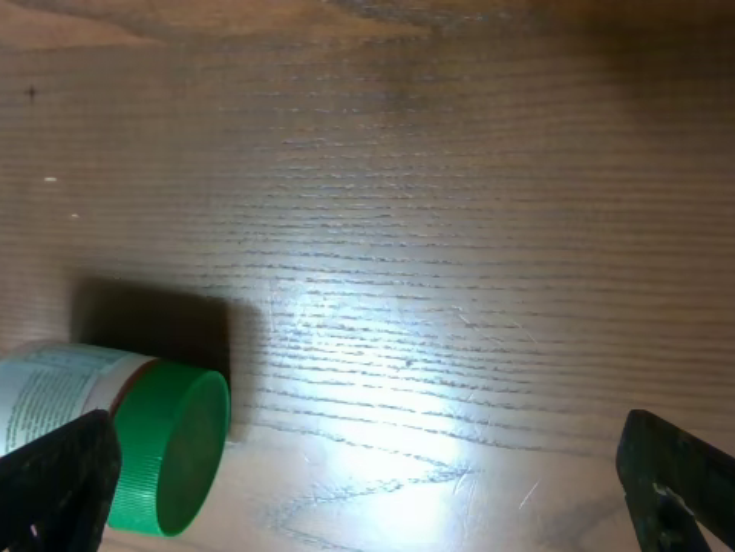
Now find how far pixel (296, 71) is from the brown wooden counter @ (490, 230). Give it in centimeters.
About 9.4 cm apart.
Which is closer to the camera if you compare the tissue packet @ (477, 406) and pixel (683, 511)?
There isn't a tissue packet in this view.
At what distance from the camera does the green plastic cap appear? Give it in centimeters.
About 17.7 cm.
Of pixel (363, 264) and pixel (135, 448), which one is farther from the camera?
Pixel (363, 264) sits farther back.
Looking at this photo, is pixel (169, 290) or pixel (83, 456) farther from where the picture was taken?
The farther one is pixel (169, 290).
